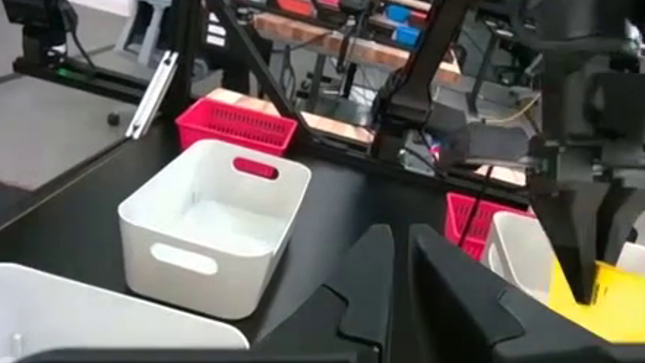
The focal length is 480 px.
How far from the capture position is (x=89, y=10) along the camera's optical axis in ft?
13.54

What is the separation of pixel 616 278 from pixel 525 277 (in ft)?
0.78

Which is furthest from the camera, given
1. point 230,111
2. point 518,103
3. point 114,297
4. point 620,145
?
point 518,103

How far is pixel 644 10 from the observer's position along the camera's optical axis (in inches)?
9.59

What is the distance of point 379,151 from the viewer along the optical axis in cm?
78.5

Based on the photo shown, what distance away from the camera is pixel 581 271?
26.3 centimetres

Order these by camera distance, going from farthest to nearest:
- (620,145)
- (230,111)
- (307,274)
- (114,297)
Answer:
1. (230,111)
2. (307,274)
3. (114,297)
4. (620,145)

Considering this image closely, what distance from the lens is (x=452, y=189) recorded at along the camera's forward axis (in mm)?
769

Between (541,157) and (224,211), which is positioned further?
(224,211)

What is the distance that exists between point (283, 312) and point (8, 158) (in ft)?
7.21

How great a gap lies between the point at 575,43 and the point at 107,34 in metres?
3.95

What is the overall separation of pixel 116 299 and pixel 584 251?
0.30 metres

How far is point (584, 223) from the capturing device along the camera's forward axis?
0.847 feet

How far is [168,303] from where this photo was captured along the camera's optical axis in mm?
444

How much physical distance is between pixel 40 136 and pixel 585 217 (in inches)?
104.11

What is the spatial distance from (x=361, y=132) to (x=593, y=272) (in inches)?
26.33

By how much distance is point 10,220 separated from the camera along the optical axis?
0.50 metres

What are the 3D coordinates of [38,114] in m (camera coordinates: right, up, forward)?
(-1.473, 0.349, 2.613)

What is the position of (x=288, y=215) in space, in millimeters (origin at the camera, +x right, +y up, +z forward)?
(-39, -41, 586)

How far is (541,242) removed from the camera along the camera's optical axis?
1.523 feet

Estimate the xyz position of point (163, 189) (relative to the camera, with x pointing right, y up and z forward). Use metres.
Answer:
(-0.158, -0.008, 0.494)

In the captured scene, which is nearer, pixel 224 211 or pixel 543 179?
pixel 543 179

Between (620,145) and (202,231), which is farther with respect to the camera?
(202,231)
